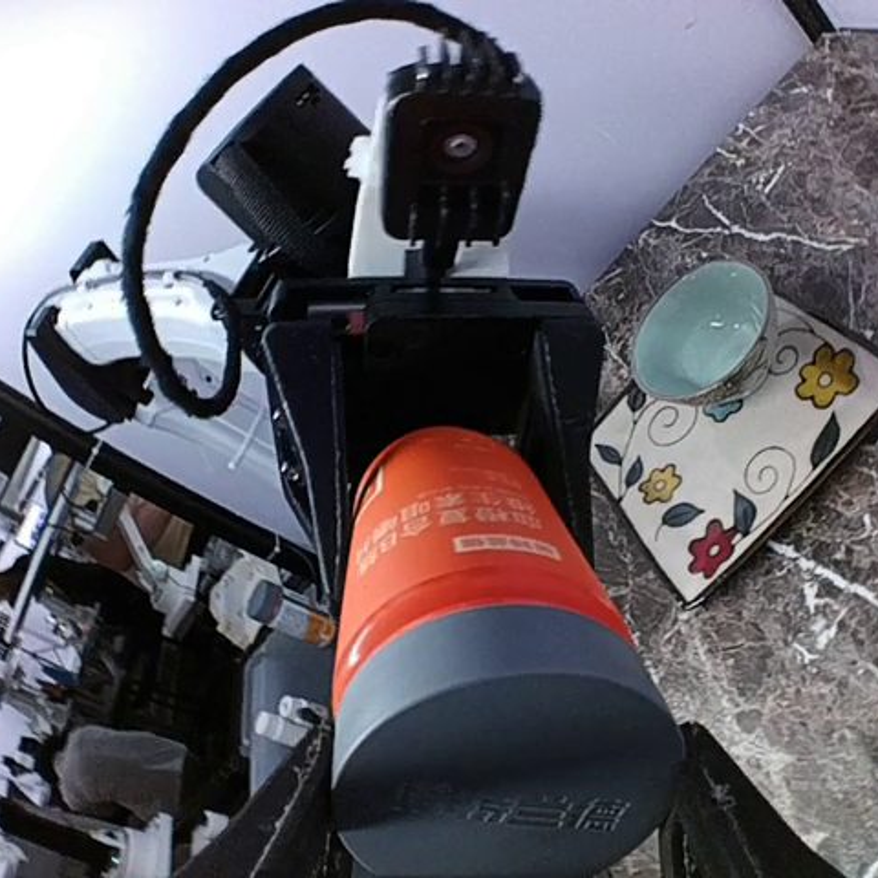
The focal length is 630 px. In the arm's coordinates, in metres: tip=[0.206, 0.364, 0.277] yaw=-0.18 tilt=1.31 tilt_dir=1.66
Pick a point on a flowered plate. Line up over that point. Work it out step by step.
Flowered plate: pixel (701, 480)
Where the gripper would land: (506, 758)
Offset right in the image ≈ -0.064 m, ignoring height (the point only appears right of the landing spot because of the viewpoint)
Offset up in the image ≈ 0.250 m
Image right, in the arm's axes = (cos(yaw), sin(yaw)) = (cos(-0.18), sin(-0.18)) = (0.984, -0.179)
Image up, in the arm's axes = (-sin(yaw), cos(yaw)) = (0.179, 0.984)
Move = offset right × image right + offset up × image up = -0.064 × (0.984, -0.179) + 0.250 × (0.179, 0.984) = (-0.018, 0.257) m
Goal = tip + move = (0.206, 0.364) + (-0.018, 0.257) = (0.188, 0.621) m
Length of the move = √((-0.018)² + 0.257²) = 0.258 m
Lined up already (within 0.02 m)? 0.258 ≥ 0.02, so no
